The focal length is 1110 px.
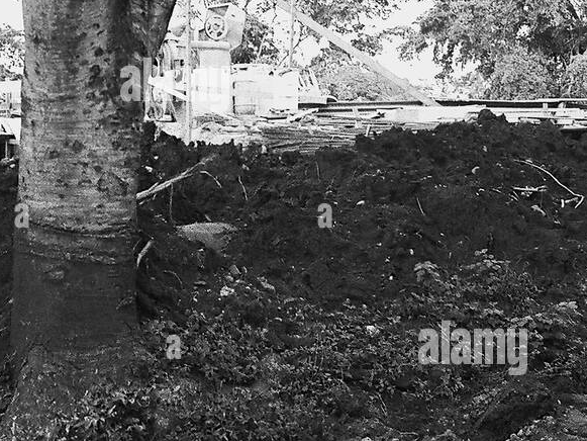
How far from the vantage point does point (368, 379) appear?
667cm

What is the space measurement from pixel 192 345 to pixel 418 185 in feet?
11.6

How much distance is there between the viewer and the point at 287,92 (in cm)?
2489

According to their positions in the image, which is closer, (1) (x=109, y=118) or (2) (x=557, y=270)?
(1) (x=109, y=118)

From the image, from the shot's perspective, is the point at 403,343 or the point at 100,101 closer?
the point at 100,101

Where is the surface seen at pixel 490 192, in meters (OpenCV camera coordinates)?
(1.63, -0.24, 9.50)

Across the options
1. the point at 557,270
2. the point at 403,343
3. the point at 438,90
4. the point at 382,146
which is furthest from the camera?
the point at 438,90

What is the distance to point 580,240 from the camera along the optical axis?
30.9 feet

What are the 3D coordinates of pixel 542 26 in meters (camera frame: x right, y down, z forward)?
(8.60, -6.75, 39.26)

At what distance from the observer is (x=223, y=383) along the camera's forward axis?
625cm

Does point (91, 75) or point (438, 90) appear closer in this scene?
point (91, 75)

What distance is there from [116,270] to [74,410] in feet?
2.77

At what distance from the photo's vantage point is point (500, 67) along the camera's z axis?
3922cm

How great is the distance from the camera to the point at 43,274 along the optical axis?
19.8ft

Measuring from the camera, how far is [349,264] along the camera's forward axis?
796cm

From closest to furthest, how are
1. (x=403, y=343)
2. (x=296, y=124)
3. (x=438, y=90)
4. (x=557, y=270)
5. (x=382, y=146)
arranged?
(x=403, y=343) < (x=557, y=270) < (x=382, y=146) < (x=296, y=124) < (x=438, y=90)

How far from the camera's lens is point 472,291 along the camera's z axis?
8.00 m

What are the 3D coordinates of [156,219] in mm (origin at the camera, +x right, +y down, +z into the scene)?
(-942, -2, 7584)

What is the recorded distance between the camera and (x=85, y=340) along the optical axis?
5.98 meters

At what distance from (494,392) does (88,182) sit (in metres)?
2.63

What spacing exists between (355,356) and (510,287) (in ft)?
6.03

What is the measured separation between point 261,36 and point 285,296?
36997mm

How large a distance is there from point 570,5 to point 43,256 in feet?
115
